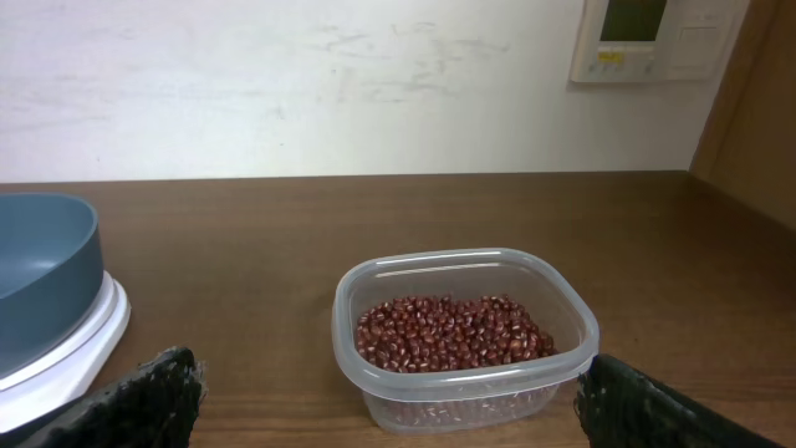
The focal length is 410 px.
Is the separation between the white scale @ (54, 380) and the tool tip below 0.4 metres? Yes or no?
Answer: yes
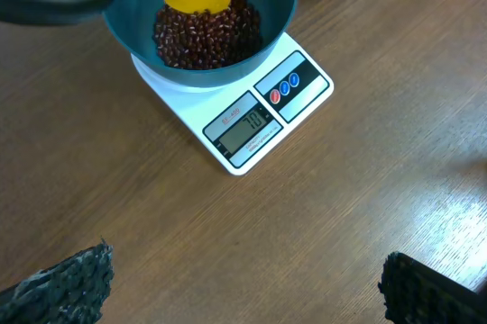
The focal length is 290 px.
Is the separation between the bowl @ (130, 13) and the tool tip below 0.1 metres? Yes or no?
Answer: no
